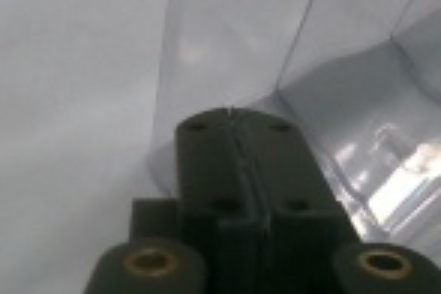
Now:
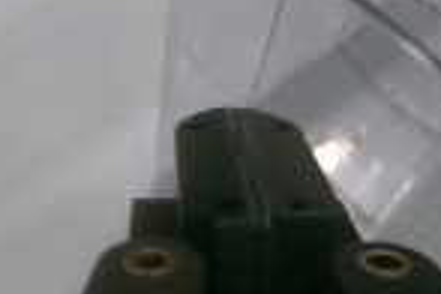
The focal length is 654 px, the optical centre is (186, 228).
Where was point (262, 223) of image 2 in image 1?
on the gripper
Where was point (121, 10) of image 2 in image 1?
out of view
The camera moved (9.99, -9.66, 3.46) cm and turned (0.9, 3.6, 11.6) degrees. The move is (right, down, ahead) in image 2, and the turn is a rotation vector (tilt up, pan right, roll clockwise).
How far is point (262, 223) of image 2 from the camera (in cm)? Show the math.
Match in image 1: it moves with the camera, so can't triangulate
Depth by eye ≈ 8.9 cm
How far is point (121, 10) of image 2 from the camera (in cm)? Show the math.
Match in image 1: out of view, so can't triangulate
Depth by eye ≈ 21.8 cm
